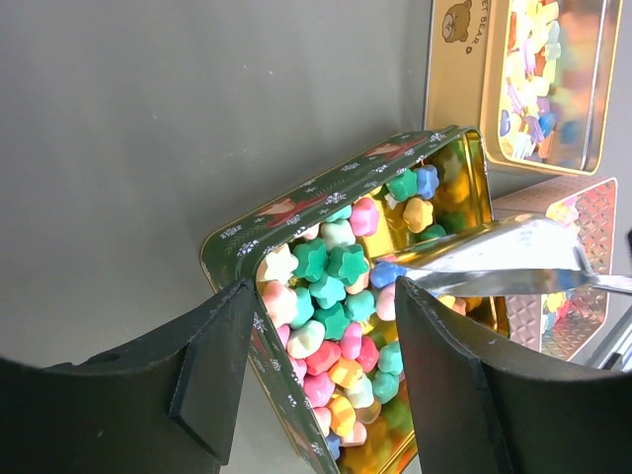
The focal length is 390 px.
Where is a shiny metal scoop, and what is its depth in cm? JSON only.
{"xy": [525, 254], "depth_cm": 20.1}
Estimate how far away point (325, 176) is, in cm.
22.5
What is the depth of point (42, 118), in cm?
14.5
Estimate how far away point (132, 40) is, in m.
0.160
